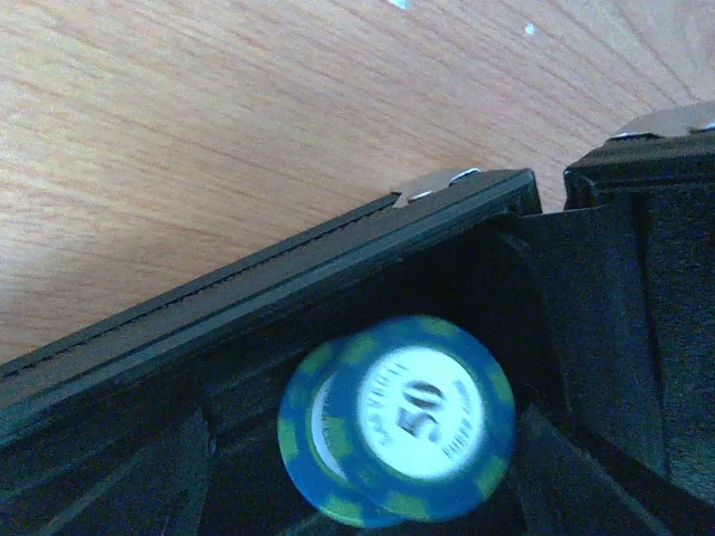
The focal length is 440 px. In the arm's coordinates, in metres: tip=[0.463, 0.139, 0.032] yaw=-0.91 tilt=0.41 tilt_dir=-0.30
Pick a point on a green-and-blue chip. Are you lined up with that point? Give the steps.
Green-and-blue chip: pixel (420, 404)
Spot straight below the gripper: (362, 422)
Gap right in the picture ≈ 0.005 m
Gap up in the picture ≈ 0.014 m
Picture right, in the arm's axes = (cos(yaw), sin(yaw)) = (cos(-0.91), sin(-0.91)) = (0.614, -0.790)
Picture up, in the arm's axes = (-sin(yaw), cos(yaw)) = (0.790, 0.614)
Move = gap right × picture right + gap up × picture up = 0.005 × (0.614, -0.790) + 0.014 × (0.790, 0.614) = (0.014, 0.005) m
Goal = tip + move = (0.463, 0.139) + (0.014, 0.005) = (0.477, 0.144) m
Distance to move = √(0.014² + 0.005²) = 0.015 m
Lined up (within 0.02 m)? 0.015 < 0.02, so yes
